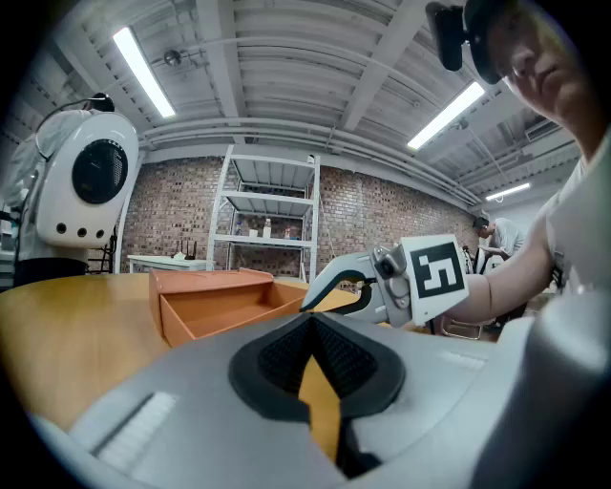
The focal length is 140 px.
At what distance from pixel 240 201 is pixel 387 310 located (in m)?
1.717

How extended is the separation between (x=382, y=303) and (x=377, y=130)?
282.1cm

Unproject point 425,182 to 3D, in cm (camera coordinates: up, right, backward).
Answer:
(147.6, 290.2, -279.2)

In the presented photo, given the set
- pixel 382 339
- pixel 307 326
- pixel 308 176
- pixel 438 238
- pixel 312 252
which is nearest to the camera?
pixel 382 339

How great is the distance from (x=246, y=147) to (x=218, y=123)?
23.53 inches

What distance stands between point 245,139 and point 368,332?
278.9 cm

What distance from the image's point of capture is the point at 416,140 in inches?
54.92

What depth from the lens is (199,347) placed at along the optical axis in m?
0.053

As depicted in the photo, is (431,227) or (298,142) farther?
(431,227)

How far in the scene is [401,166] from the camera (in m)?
2.332

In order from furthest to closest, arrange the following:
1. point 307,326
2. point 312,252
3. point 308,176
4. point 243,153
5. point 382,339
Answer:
point 243,153, point 308,176, point 312,252, point 307,326, point 382,339

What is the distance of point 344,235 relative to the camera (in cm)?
221.0

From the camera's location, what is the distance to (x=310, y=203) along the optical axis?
1.354m

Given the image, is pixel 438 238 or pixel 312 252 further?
pixel 312 252

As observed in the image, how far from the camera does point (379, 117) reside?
163.5 centimetres

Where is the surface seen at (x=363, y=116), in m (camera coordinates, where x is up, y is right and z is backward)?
(1.906, 0.852, -1.680)

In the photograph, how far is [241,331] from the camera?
0.249 feet

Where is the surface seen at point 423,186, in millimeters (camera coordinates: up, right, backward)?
(1347, 2783, -2760)

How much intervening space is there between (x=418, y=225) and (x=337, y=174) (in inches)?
81.17

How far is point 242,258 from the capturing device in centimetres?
180.2

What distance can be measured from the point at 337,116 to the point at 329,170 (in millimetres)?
869

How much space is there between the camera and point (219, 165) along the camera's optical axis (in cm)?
186.4

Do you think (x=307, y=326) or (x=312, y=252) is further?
(x=312, y=252)
